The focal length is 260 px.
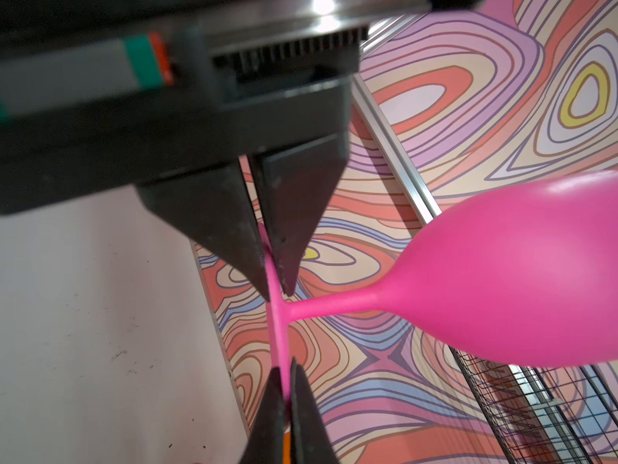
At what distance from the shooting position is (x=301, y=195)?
6.2 cm

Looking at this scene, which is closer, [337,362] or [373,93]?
[337,362]

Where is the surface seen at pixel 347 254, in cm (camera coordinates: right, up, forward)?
(7.2, -4.1, 51.9)

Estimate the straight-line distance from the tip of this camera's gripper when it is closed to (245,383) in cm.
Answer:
50.4

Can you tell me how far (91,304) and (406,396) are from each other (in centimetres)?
50.2

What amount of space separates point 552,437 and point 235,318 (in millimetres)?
513

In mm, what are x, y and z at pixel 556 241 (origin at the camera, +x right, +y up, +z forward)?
(87, -3, 101)

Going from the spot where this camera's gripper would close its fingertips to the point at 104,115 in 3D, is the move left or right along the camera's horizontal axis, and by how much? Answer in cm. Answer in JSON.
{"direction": "left", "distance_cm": 2.1}

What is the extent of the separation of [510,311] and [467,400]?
44.7 cm

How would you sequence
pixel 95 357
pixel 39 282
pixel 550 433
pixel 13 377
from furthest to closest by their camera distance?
pixel 550 433 → pixel 95 357 → pixel 39 282 → pixel 13 377

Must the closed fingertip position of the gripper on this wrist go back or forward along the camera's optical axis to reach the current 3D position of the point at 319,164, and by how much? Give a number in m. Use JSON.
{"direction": "back", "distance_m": 0.037}

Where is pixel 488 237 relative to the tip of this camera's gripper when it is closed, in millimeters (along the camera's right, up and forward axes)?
(78, 48, 12)

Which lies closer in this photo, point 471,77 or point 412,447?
point 412,447

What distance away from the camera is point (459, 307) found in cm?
10.7

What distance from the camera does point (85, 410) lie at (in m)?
0.255

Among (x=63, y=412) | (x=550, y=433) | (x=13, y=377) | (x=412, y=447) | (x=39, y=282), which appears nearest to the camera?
(x=13, y=377)

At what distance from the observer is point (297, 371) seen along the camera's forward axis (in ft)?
0.285

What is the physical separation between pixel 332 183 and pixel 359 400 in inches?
20.21

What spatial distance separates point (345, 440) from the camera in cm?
47.0

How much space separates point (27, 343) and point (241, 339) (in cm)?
35.1

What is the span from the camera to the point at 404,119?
52.6cm

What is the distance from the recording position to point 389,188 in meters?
0.517

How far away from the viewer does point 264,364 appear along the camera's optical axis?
20.50 inches

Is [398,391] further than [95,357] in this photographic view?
Yes

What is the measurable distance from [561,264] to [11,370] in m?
0.397

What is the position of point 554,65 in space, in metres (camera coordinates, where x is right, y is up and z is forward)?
(0.409, 0.262, 0.482)

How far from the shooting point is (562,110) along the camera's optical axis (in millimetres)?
472
